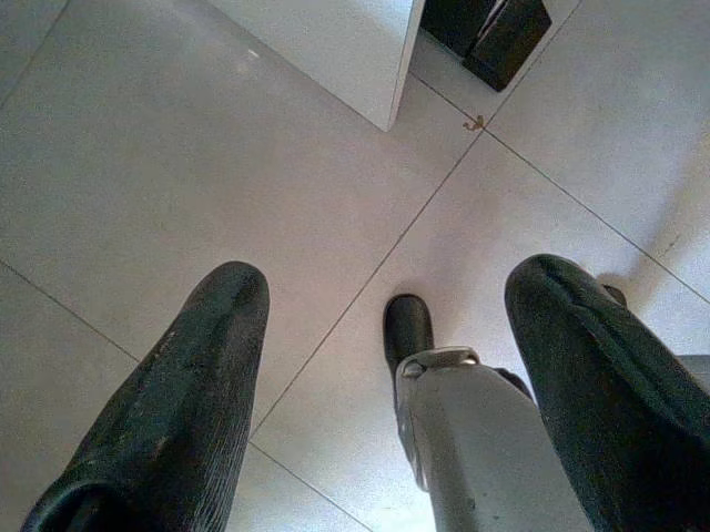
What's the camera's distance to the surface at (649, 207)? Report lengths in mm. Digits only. 619
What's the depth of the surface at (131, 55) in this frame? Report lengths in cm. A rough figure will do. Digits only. 62
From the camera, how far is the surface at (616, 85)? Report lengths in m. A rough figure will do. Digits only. 0.61
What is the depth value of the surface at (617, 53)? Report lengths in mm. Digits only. 601
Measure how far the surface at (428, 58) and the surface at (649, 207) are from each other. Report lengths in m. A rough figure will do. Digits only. 0.37
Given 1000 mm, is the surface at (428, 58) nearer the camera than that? Yes
